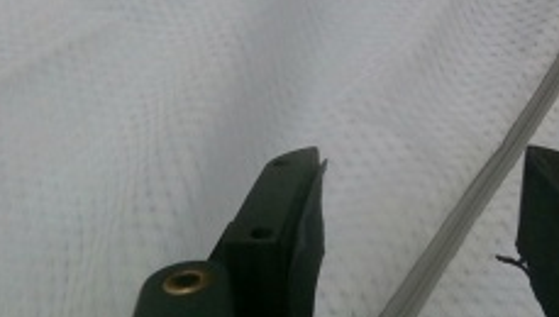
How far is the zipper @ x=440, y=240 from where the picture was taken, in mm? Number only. 183
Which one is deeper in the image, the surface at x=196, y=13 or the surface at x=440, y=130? surface at x=196, y=13
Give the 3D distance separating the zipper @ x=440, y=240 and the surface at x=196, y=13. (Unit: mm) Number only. 172
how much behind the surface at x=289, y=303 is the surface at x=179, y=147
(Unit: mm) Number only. 144
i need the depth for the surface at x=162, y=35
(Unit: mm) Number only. 272
